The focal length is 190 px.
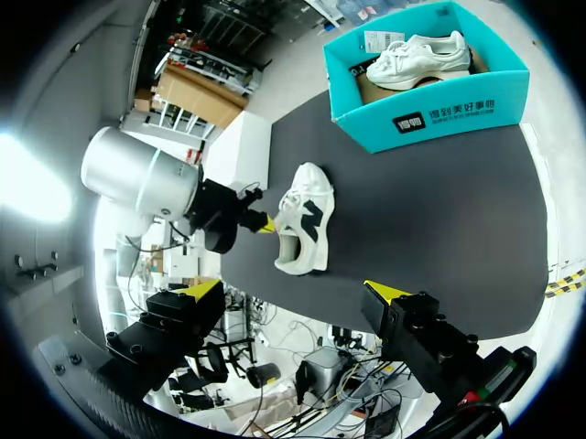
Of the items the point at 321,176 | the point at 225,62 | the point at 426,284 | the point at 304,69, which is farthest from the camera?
the point at 225,62

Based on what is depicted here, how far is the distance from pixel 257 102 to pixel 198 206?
121.20 inches

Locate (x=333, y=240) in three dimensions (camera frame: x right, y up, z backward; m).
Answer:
(0.096, -0.059, -0.467)

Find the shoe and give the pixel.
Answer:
(302, 220)

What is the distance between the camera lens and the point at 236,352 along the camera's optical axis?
1990 millimetres

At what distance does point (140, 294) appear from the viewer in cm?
130.3

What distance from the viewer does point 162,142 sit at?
3878 millimetres

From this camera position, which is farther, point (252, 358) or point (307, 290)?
point (252, 358)

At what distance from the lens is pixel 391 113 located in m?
0.264

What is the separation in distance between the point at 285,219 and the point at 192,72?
3.423 m

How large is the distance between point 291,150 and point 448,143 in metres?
0.485

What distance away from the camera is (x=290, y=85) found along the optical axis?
2114 mm

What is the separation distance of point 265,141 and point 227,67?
10.435 ft

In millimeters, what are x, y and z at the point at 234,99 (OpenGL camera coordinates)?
(-1050, 2061, -2859)

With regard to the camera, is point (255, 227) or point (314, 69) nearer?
point (255, 227)

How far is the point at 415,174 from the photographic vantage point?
0.336 metres

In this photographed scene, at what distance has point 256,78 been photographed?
110.55 inches

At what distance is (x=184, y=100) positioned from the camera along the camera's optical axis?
2.638 m
